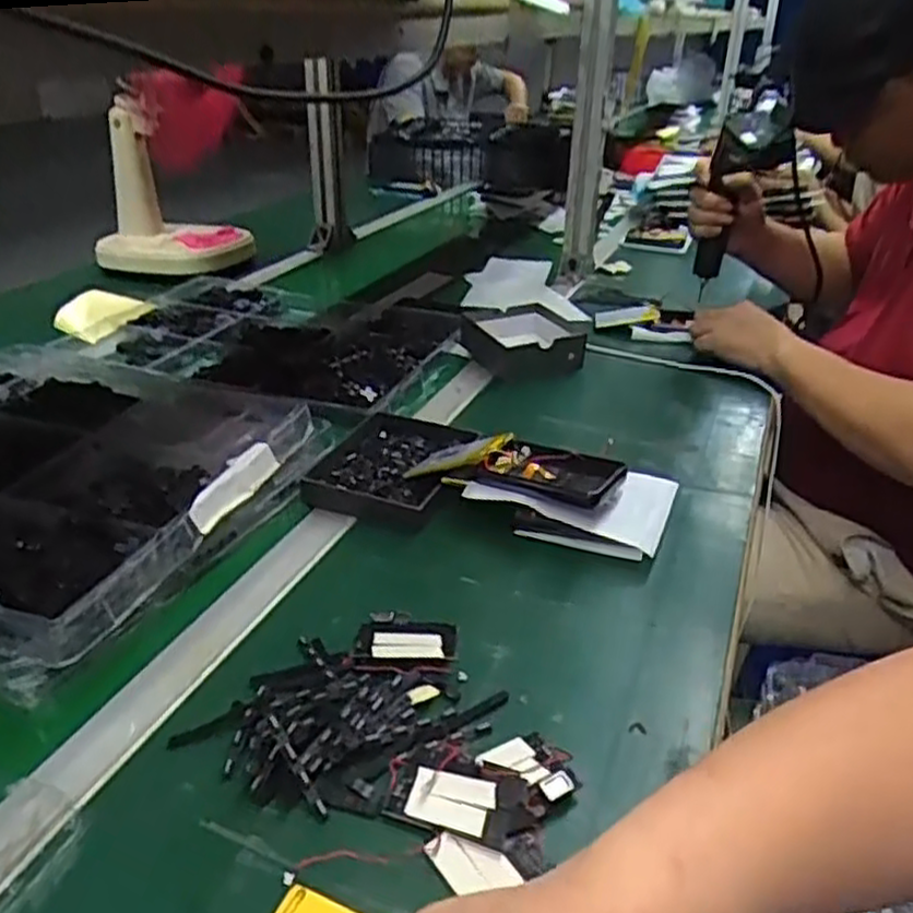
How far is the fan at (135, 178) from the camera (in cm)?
127.8
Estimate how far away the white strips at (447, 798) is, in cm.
40.6
